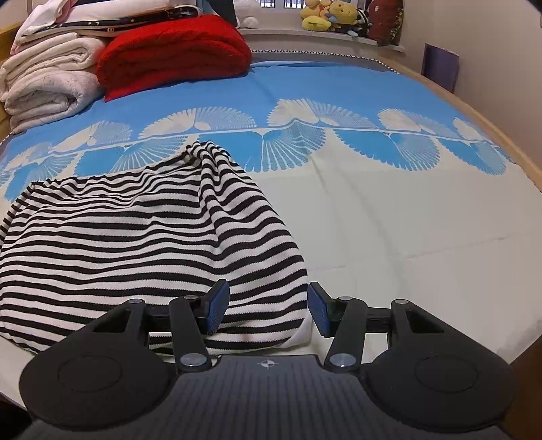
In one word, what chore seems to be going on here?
Folding
I'd like the distance from the camera to the bedspread seen at column 389, row 220.
334 mm
Is the gap between the camera and the spot at pixel column 139, row 145 smaller than 360 mm? (Y/N)
N
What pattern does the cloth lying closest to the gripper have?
It has black and white stripes.
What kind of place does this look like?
It looks like a bedroom, with the camera looking across a bed.
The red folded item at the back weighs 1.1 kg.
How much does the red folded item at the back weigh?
1.1 kg
